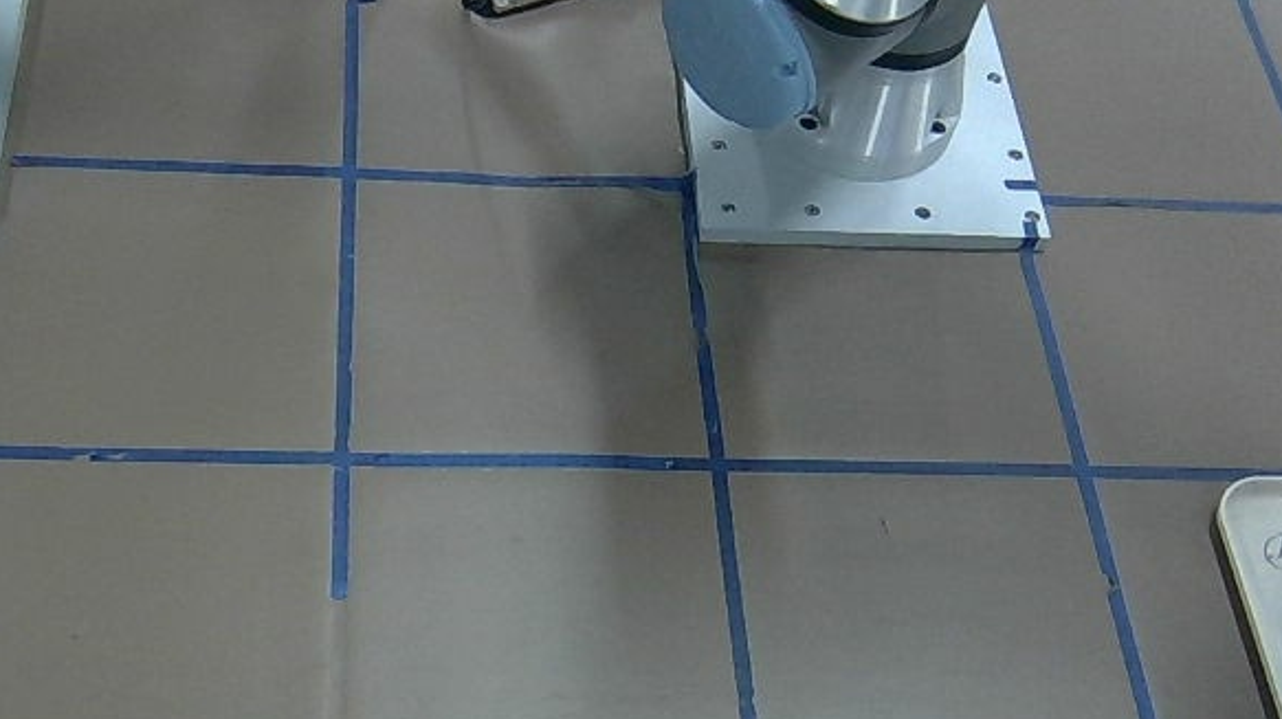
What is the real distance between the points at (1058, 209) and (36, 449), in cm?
73.7
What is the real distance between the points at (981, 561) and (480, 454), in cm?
32.0
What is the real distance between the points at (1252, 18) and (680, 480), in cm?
66.7
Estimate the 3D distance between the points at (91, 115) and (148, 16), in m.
0.107
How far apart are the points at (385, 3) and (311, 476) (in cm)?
43.7
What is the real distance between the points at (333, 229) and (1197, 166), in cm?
64.4
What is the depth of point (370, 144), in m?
1.104
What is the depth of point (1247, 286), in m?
1.082
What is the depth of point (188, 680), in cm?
89.3
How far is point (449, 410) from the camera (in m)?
0.993
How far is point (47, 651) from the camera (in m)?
0.899
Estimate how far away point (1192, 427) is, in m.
1.014
